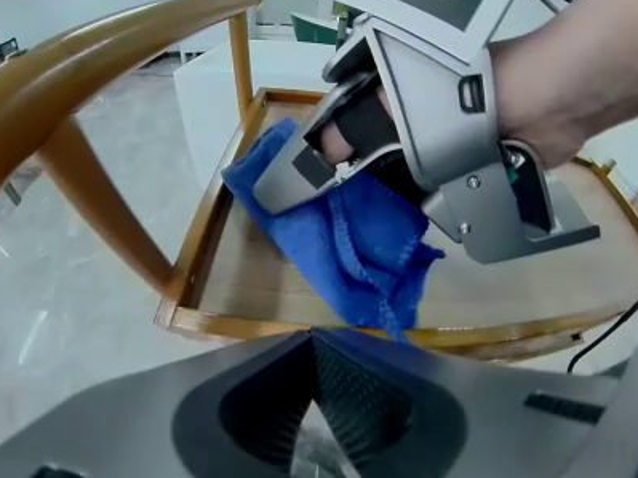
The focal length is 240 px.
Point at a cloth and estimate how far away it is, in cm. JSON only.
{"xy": [342, 231], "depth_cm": 13.8}
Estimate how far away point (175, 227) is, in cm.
98.2
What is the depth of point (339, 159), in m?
0.121
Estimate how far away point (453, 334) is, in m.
0.118
